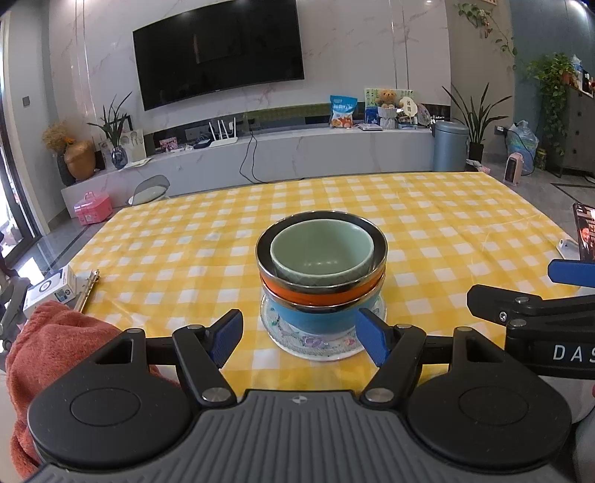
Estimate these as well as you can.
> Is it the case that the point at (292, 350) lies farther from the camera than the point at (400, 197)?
No
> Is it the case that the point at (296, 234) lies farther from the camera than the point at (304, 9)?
No
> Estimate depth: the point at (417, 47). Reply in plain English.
It's roughly 1.52 meters from the lens.
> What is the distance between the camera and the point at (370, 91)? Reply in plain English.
The camera is 1.74 meters from the point at (370, 91).
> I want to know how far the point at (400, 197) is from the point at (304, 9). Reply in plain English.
Straight line: 1.73 meters.
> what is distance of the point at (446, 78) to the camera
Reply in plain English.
Close to 1.64 meters.
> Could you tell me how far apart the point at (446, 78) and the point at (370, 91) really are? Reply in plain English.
I'd say 0.66 meters.
